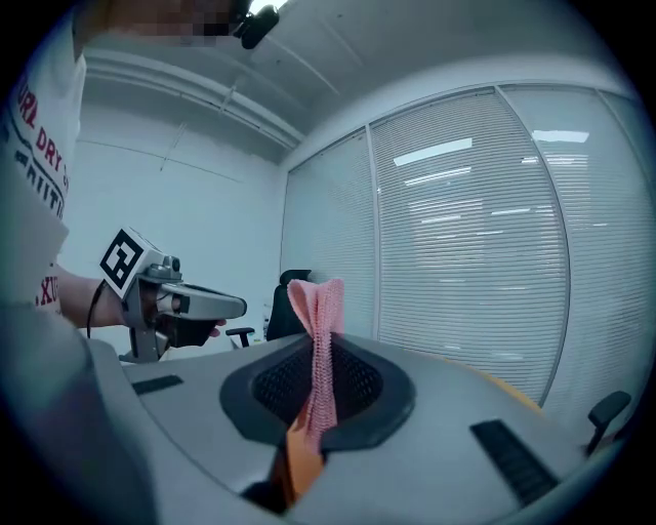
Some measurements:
distance camera the cloth @ <320, 314>
[cm] Tell me briefly. -> Maybe 10.3 cm.
How much farther off is the point at <318, 261> than the point at <365, 325>? [cm] Tell me briefly. -> Looks like 35.2 cm.
Depth reading at the point at <356, 272>? [cm] Tell me briefly. -> Around 111.5 cm.
